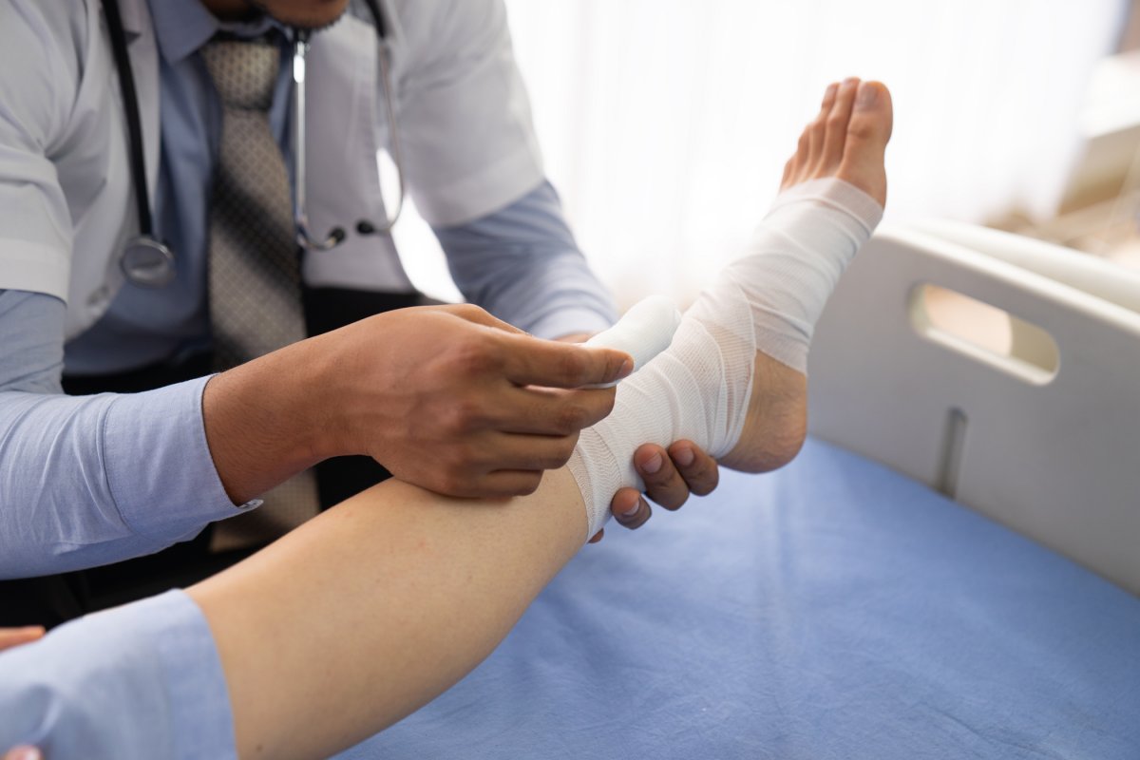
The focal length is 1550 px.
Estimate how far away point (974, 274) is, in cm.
142.5
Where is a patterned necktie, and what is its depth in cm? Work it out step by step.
Pixel: (253, 256)
Endpoints: (236, 40), (270, 539)
Size in pixels = sqrt((270 - 236)^2 + (539 - 40)^2) = 500 px
Actual size ≈ 45.0 cm
Depth = focal length * actual size / size in pixels = 1550 * 45.0 / 500 = 139.5 cm
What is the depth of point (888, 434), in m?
1.539
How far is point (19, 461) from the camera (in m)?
1.115
